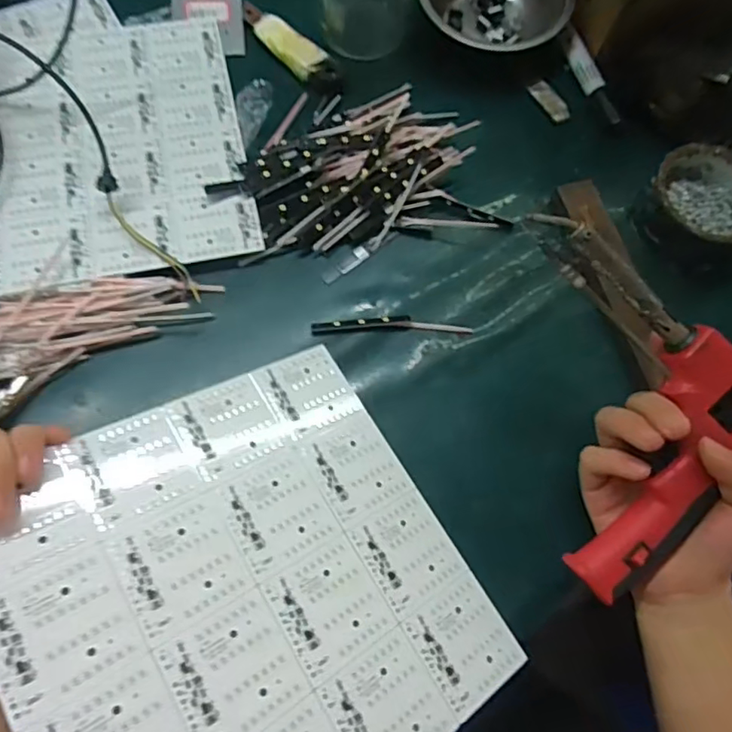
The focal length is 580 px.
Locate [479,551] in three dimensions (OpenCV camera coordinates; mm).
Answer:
(69, 113, 349)

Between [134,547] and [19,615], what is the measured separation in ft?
0.17

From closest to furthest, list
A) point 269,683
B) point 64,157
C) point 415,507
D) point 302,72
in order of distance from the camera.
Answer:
point 269,683 < point 415,507 < point 64,157 < point 302,72

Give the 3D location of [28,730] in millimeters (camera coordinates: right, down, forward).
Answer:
(-139, 150, 237)

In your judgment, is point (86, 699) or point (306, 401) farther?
point (306, 401)

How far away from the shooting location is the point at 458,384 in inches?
15.42

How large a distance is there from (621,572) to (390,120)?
13.39 inches

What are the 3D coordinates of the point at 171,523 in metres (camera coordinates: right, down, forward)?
(-0.101, 0.082, 0.299)

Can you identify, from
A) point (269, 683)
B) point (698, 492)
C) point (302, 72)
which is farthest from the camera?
point (302, 72)

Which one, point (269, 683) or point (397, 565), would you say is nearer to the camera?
point (269, 683)

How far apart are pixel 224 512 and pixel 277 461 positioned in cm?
4.3

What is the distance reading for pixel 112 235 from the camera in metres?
0.40

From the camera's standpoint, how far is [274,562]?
0.31 m

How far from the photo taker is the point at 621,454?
0.32 meters

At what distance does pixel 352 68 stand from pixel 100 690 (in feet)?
1.56

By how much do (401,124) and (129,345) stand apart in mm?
262

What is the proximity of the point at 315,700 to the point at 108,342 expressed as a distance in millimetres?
249

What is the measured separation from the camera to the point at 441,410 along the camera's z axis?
0.38 metres

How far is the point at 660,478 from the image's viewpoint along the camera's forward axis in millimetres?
315

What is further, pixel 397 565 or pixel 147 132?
pixel 147 132

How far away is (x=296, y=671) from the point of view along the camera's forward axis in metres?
0.28

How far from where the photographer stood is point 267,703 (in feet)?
0.90

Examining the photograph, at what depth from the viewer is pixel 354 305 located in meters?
0.41
